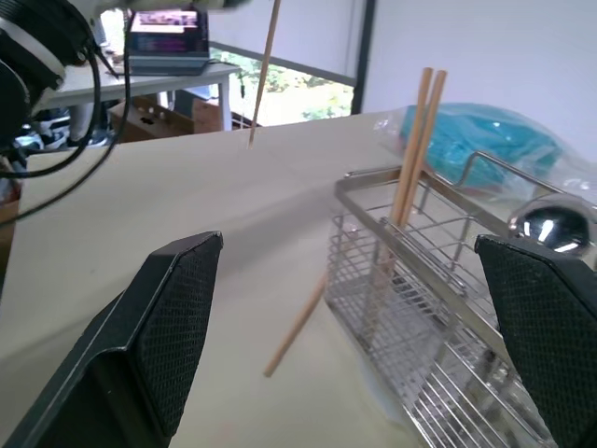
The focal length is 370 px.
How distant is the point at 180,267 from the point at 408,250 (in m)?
0.16

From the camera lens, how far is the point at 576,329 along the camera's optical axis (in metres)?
0.07

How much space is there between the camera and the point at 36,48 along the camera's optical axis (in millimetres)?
242

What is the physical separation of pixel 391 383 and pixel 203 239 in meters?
0.26

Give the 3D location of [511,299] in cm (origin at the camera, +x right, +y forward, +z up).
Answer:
(5.1, 8.5, -1.8)

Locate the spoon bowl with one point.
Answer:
(550,227)

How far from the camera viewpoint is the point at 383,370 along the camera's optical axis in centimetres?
30.0

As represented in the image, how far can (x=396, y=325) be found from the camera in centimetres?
28.4

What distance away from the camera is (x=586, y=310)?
6.4 cm

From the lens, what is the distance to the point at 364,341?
32.4 centimetres

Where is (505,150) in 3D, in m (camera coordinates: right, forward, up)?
(0.333, 0.574, 0.114)

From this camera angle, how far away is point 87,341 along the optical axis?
59 millimetres

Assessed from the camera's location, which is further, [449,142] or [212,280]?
[449,142]

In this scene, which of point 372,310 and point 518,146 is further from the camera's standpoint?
point 518,146

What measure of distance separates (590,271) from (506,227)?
171mm

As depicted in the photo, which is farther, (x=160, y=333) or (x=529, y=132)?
(x=529, y=132)

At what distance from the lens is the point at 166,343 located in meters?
0.07

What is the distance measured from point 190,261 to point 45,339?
12.83 inches
